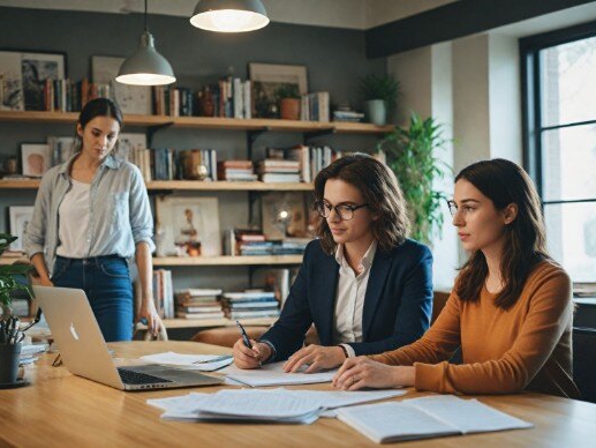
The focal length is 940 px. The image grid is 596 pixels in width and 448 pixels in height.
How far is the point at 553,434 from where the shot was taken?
1625 millimetres

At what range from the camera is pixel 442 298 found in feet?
18.0

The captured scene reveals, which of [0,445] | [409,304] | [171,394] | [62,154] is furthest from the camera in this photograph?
[62,154]

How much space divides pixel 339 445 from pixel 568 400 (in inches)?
25.3

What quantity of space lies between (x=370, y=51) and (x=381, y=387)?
4.63 m

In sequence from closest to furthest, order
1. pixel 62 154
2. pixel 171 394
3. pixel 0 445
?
pixel 0 445, pixel 171 394, pixel 62 154

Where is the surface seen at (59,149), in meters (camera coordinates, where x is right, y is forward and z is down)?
(-1.40, 5.52, -0.44)

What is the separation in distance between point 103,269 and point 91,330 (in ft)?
5.13

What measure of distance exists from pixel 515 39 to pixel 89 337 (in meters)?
4.33

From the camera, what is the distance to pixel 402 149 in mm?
6267

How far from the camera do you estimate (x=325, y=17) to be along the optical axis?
6325mm

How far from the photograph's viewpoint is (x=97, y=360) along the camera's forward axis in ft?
7.37

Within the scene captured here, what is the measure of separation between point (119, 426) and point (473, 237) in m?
1.00

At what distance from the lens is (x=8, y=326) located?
7.79 ft

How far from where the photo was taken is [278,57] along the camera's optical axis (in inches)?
244

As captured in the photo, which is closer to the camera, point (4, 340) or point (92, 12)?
point (4, 340)

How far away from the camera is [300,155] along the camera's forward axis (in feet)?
19.7

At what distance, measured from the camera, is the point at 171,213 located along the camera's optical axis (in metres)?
5.88

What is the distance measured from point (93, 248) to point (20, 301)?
5.74 feet

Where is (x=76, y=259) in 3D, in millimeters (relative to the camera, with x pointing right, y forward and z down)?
(-885, 3760, 141)

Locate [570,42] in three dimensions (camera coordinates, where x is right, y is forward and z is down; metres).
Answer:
(1.63, 5.63, -1.09)

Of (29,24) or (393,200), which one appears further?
(29,24)

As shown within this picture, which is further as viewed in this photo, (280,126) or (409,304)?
(280,126)
